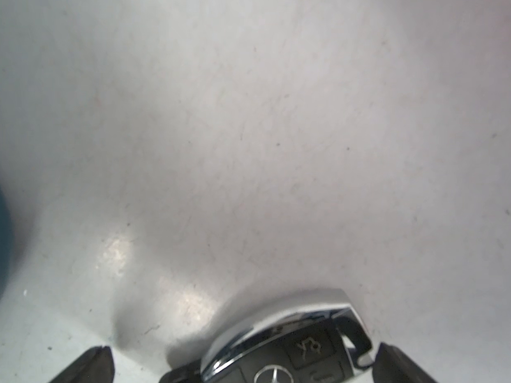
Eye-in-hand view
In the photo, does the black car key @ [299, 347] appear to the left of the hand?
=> No.
